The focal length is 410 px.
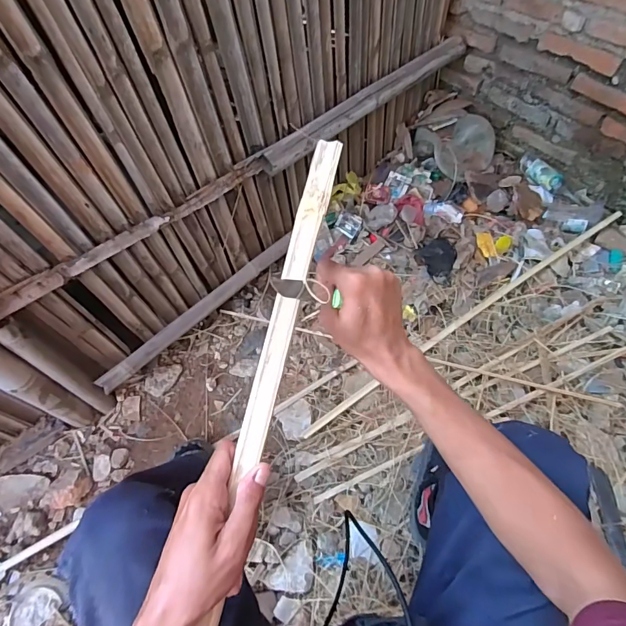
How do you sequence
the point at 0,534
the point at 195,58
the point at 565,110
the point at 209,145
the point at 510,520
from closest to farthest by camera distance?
the point at 510,520 < the point at 195,58 < the point at 209,145 < the point at 0,534 < the point at 565,110

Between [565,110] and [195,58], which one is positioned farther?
[565,110]

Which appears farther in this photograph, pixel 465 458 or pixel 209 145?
pixel 209 145

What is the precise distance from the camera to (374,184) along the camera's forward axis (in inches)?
53.96

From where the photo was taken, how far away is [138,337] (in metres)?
1.116

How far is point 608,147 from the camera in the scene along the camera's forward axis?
118.0 centimetres

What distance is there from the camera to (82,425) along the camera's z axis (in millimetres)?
1111

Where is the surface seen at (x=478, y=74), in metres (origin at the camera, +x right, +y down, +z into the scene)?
(0.553, -0.795, 1.374)

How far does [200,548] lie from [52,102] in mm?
728

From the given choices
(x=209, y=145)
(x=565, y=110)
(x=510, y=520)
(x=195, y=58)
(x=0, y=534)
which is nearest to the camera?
(x=510, y=520)

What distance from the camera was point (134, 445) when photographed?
1.096 metres

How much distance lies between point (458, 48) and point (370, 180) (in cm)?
48.0

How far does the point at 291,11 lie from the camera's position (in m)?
0.873

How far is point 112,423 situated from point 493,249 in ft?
3.919

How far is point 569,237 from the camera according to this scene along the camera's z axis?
1.250 meters

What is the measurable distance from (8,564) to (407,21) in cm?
171.1

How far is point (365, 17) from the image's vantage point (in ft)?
3.332

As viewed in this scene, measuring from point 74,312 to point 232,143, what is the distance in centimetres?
53.4

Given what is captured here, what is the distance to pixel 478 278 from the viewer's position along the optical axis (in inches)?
46.99

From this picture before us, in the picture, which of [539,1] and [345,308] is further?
[539,1]

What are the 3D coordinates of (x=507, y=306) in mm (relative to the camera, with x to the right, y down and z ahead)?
(536, -19, 1132)

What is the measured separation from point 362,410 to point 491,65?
117.7cm

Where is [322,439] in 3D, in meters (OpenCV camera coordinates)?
(0.023, 0.314, 1.025)
